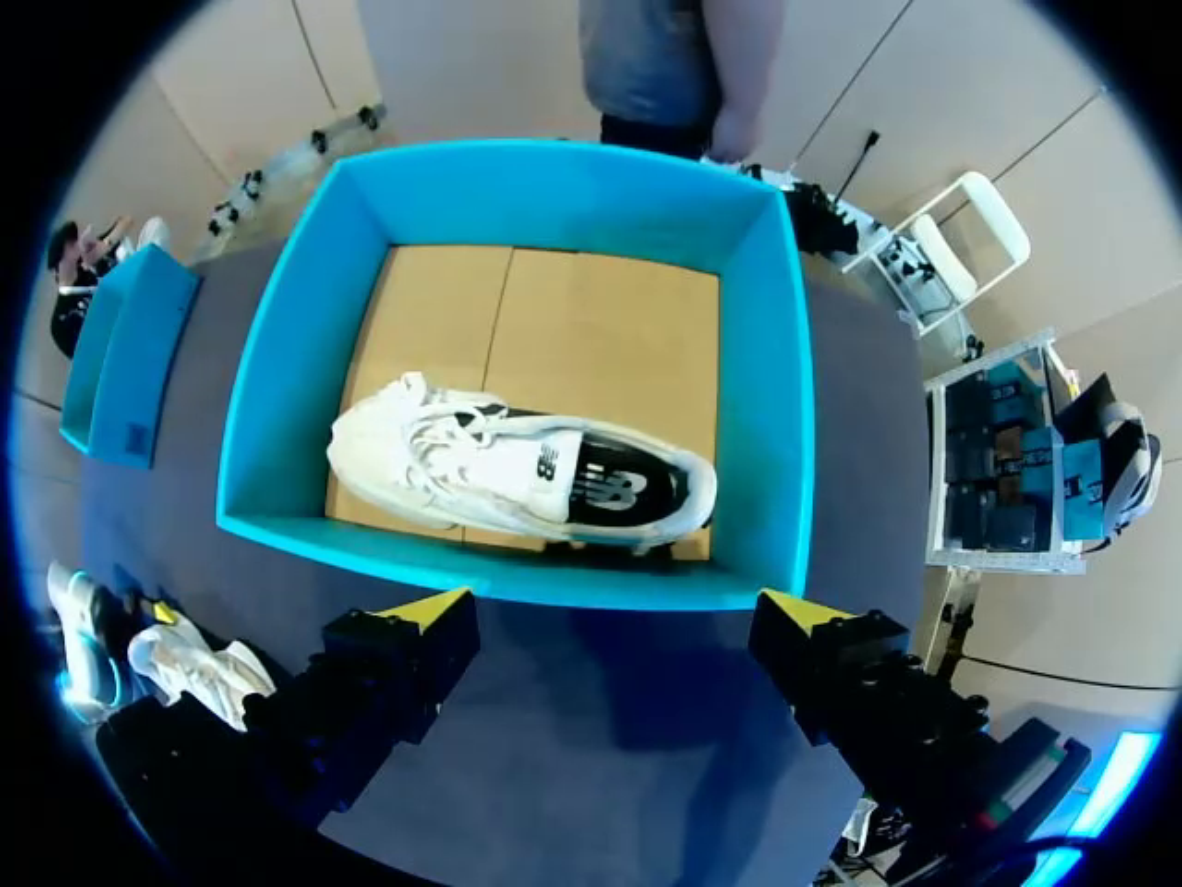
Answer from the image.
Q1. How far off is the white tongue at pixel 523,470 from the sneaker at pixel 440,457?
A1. 0.058 m.

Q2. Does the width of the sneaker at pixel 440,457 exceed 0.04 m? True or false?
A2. True.

